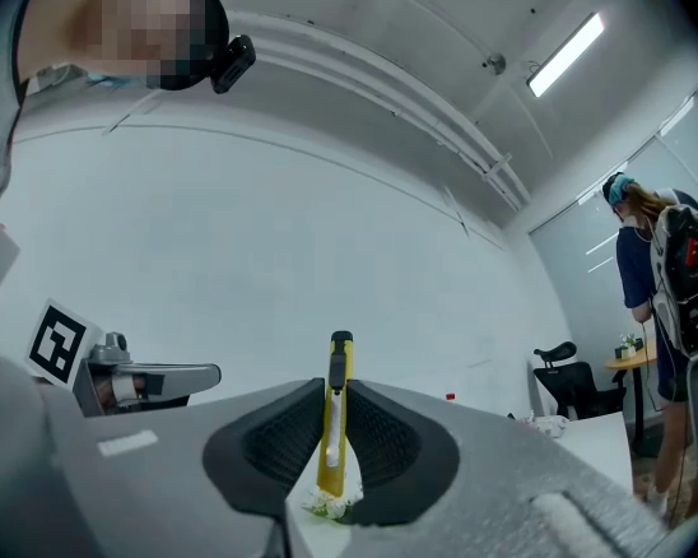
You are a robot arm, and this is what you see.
I need to know: is the utility knife over 4.8 inches from the camera? Write 1 for yes and 0 for no.
=> 0
Depth estimate for the point at column 452, row 135, please. No need to be exact. Answer in a sentence.
=> The camera is 51 inches from the point at column 452, row 135.
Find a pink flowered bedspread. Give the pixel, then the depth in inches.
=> I can't find the pink flowered bedspread in this picture.
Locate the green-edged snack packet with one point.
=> I can't spot any green-edged snack packet.
